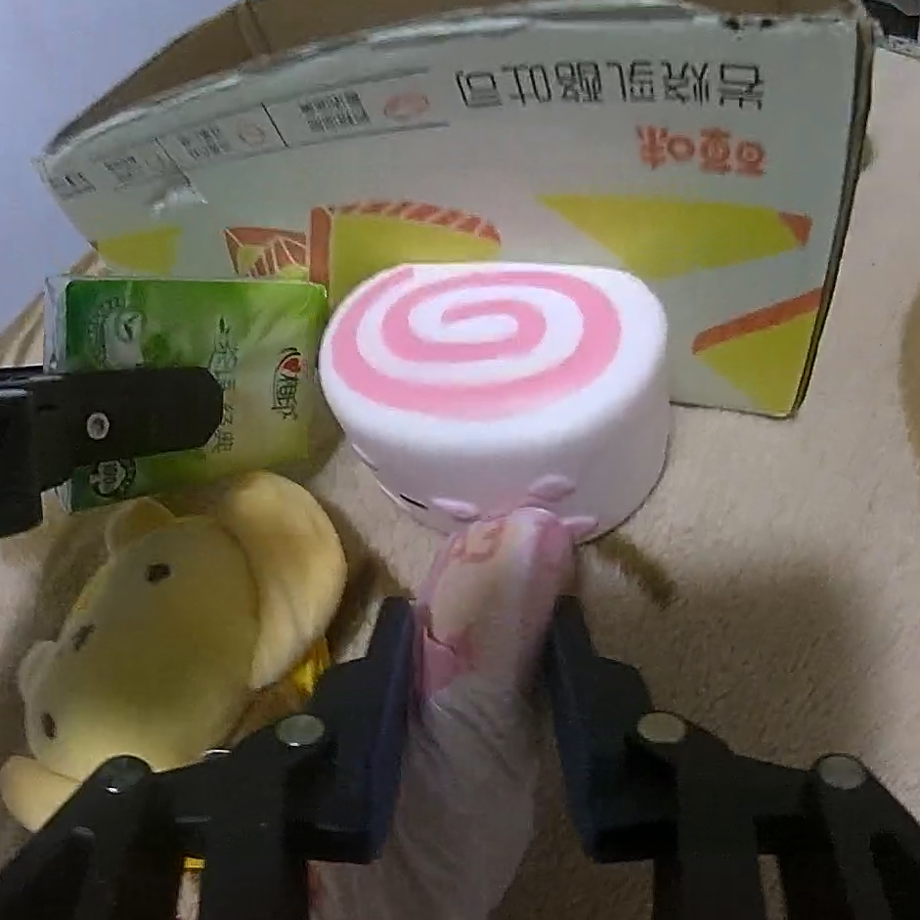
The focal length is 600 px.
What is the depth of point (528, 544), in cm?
12.2
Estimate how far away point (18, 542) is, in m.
0.196
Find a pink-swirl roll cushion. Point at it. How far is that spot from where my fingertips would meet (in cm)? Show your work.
Where the fingertips would meet: pixel (484, 626), depth ≈ 12.9 cm
Pink-swirl roll cushion: pixel (502, 390), depth ≈ 11.6 cm
Forward = object depth - fingertip depth = 11.6 - 12.9 = -1.3 cm
Right of the fingertips ≈ 0.3 cm
Down from the fingertips ≈ -5.0 cm
Distance = sqrt(forward^2 + right^2 + down^2) = sqrt((-1.3)^2 + 0.3^2 + (-5.0)^2) = 5.2 cm
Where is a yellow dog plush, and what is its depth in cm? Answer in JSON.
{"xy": [187, 584], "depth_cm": 12.3}
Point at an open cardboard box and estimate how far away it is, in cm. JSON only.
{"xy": [481, 136], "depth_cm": 10.9}
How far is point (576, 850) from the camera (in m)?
0.108
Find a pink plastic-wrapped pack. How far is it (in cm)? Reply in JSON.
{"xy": [470, 692], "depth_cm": 10.8}
